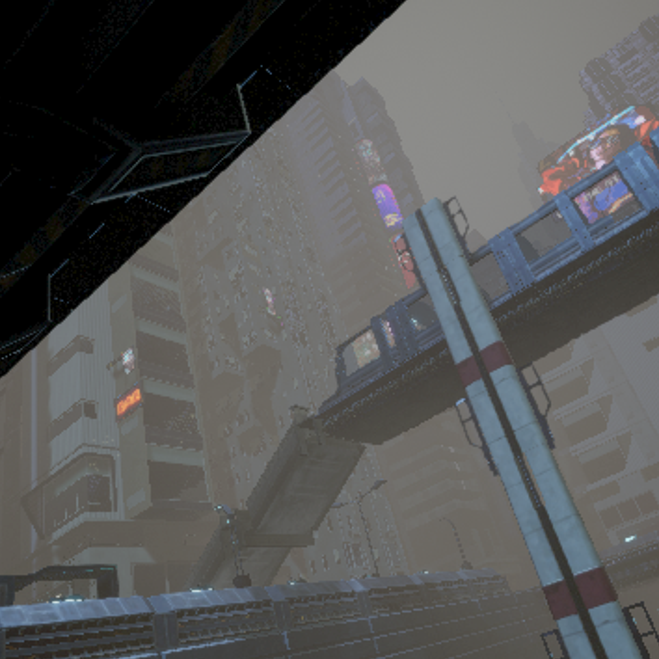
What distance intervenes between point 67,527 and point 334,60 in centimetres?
4744

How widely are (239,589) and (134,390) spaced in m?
26.4

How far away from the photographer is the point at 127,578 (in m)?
42.7

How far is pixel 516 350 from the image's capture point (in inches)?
1058

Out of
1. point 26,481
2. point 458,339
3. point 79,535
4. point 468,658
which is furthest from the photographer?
point 26,481

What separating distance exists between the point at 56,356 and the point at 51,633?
37565 millimetres

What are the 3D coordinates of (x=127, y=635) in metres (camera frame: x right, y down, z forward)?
(-6.86, 10.56, 20.68)

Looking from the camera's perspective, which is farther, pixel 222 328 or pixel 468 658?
pixel 222 328

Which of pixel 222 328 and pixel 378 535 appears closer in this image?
pixel 378 535

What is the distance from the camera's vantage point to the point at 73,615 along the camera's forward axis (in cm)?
2001

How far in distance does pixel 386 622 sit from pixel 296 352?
36791mm

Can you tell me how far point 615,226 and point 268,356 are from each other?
46.4 m

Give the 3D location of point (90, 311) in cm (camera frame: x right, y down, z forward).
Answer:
(-2039, -136, 5346)

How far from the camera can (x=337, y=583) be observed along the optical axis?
30.3 meters

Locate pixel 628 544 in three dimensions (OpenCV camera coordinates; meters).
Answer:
(28.68, 20.69, 54.00)

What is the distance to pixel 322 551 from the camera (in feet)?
177

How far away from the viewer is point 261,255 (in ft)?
235

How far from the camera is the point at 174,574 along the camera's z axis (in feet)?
150

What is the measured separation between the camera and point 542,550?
19924 mm

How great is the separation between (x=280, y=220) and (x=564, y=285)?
6055cm

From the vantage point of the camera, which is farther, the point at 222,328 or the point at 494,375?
the point at 222,328

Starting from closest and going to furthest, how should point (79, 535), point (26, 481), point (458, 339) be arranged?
point (458, 339) → point (79, 535) → point (26, 481)

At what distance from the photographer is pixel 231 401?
68.2 meters
